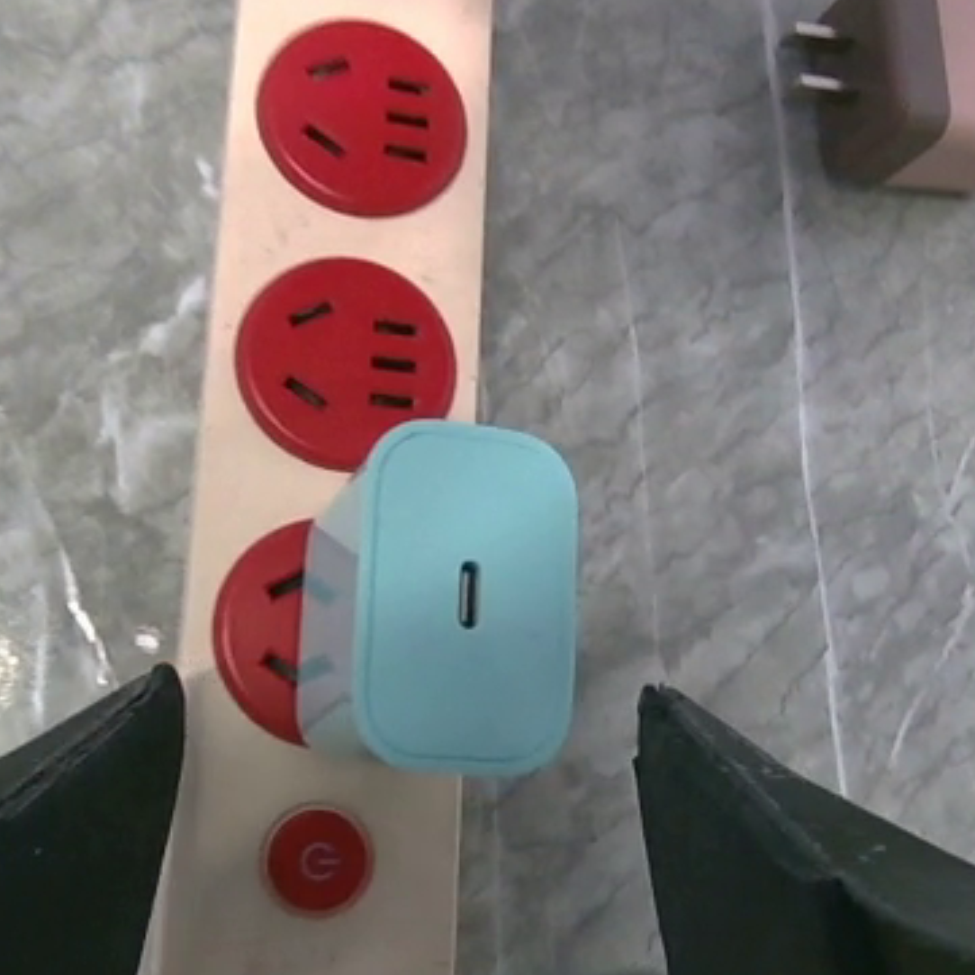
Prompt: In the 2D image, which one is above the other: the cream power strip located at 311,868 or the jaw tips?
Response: the jaw tips

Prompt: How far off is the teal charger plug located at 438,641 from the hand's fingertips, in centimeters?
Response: approx. 2.8 centimeters

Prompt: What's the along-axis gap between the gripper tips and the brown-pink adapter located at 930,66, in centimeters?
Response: approx. 14.5 centimeters

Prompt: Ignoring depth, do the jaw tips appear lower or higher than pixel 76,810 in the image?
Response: higher

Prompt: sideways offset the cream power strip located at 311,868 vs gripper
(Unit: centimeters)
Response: left: 1.5 centimeters

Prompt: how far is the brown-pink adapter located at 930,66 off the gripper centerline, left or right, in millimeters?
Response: right: 106 millimeters

